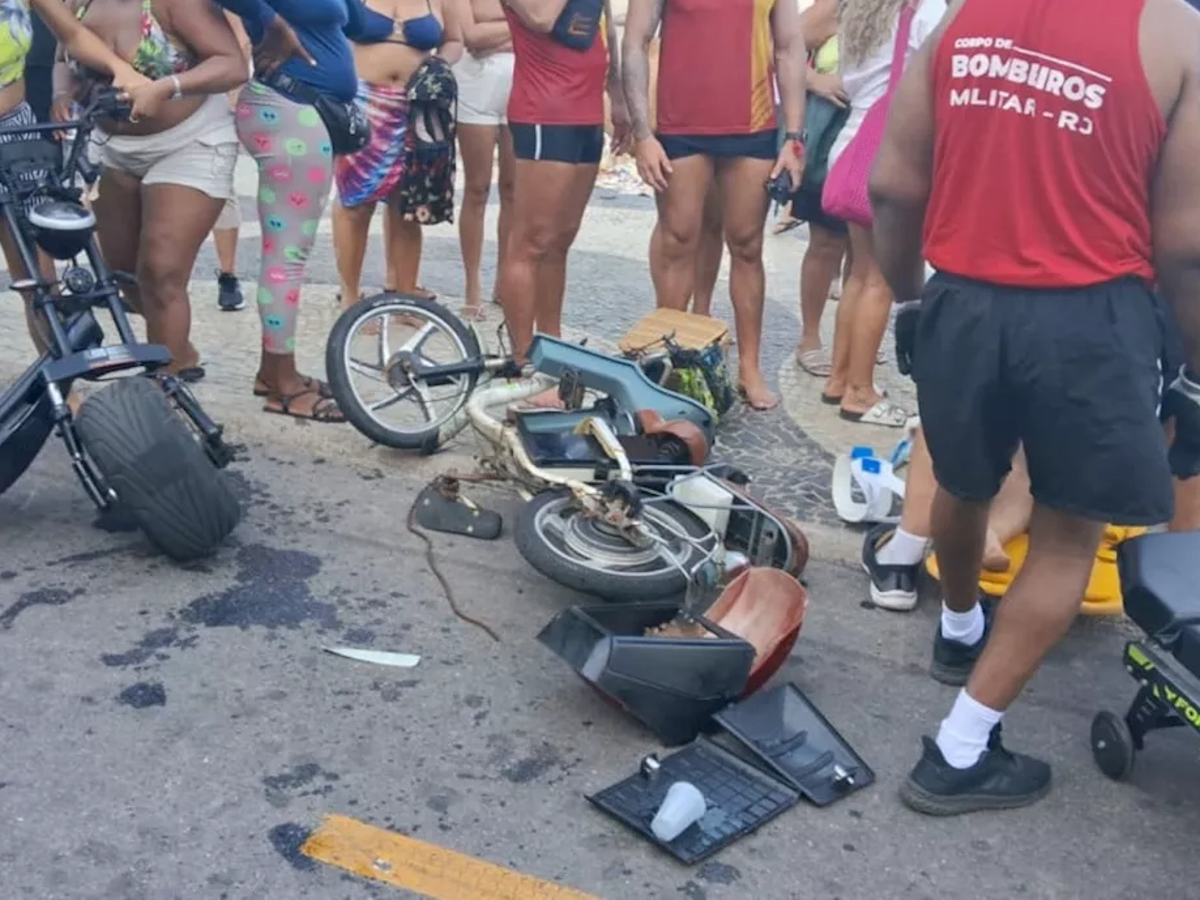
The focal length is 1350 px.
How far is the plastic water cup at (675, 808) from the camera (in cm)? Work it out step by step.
Opposite edges: (651, 832), (701, 791)
Real size ≈ 13.3 cm
Size in pixels = √((701 - 651)² + (832 - 791)²) = 65 px
Depth = focal length · real size / size in pixels = 1350 · 13.3 / 65 = 276.2 cm
